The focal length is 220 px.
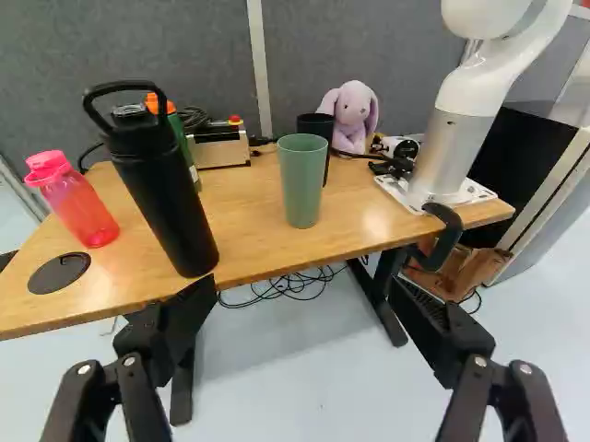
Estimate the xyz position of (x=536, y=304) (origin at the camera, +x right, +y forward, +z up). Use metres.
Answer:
(1.194, 1.088, -0.376)

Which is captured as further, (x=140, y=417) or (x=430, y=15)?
(x=430, y=15)

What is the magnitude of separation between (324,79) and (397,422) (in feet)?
4.014

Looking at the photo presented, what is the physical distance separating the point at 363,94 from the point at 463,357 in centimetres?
70.1

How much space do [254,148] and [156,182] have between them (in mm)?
587

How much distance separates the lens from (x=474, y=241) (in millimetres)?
1075

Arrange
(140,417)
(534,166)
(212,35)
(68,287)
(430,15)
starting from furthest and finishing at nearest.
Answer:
1. (534,166)
2. (430,15)
3. (212,35)
4. (68,287)
5. (140,417)

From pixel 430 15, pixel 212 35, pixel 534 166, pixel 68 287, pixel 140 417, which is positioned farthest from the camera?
pixel 534 166

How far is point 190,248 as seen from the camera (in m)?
0.312

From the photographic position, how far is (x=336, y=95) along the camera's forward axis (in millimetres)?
645

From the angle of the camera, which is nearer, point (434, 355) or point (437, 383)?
point (434, 355)

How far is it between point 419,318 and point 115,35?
2.952 ft

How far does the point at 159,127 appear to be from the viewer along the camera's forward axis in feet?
0.706

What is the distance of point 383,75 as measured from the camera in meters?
0.836

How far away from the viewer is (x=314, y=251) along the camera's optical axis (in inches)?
16.04

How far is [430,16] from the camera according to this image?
75.5 centimetres

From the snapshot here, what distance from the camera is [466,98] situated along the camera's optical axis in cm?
40.3

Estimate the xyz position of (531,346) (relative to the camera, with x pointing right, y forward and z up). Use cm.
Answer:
(100.7, 93.4, -51.1)

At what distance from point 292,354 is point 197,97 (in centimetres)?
100.3

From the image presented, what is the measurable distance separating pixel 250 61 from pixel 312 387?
1139 millimetres

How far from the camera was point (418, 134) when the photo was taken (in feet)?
3.493

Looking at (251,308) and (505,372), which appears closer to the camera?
(505,372)

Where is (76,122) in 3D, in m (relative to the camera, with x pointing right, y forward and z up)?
(-0.681, 0.646, 0.329)
